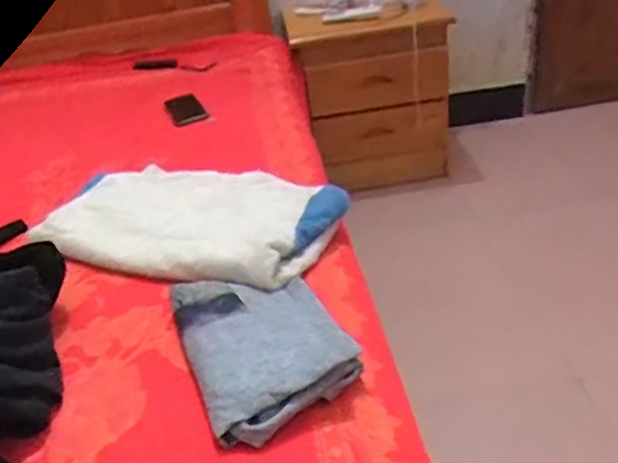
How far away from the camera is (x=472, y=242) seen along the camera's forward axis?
5.858 feet

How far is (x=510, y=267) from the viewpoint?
5.815 ft

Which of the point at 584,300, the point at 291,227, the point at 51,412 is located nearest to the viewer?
the point at 51,412

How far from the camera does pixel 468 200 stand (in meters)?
1.770

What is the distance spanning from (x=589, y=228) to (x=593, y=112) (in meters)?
0.525

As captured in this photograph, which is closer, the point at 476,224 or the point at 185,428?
the point at 185,428

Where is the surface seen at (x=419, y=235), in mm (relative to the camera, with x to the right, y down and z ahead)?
(329, 12, 1843)

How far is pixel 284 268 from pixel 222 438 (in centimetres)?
26.2

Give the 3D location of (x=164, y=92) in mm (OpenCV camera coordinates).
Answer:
(-373, -359, 1590)

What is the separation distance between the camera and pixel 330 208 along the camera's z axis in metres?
0.877

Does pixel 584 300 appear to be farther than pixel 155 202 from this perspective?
Yes

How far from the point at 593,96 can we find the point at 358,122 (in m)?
0.990

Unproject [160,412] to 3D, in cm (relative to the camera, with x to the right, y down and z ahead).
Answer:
(-15.4, 18.8, 64.1)

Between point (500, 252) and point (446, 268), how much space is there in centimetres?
17.3

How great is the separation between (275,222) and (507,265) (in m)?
1.115

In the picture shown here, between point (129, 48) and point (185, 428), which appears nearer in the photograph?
point (185, 428)

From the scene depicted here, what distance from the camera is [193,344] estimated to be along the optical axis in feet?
2.270

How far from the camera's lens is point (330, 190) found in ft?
2.993

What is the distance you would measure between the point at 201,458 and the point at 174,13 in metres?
1.425

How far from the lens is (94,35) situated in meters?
1.670

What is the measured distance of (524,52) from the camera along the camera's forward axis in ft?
6.923

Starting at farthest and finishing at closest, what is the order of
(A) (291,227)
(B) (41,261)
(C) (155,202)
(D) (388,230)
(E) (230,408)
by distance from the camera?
(D) (388,230), (C) (155,202), (A) (291,227), (B) (41,261), (E) (230,408)

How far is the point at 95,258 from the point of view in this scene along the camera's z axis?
0.888 m
